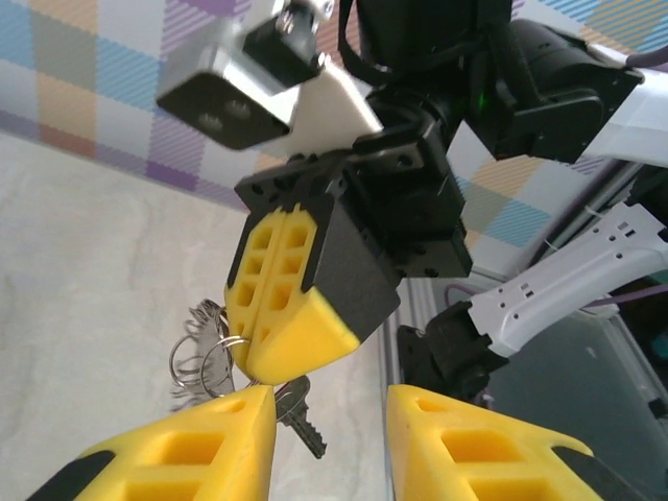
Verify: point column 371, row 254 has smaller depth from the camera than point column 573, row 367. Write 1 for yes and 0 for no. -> 1
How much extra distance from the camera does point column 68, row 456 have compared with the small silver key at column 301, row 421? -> Looks like 0.192 m.
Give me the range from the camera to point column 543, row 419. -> I'd estimate 0.605 m.
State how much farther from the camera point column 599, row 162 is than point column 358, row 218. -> Looks like 0.501 m.
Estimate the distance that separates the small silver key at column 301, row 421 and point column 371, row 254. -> About 0.074 m apart.
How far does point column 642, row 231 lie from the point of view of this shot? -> It's 0.364 m away.
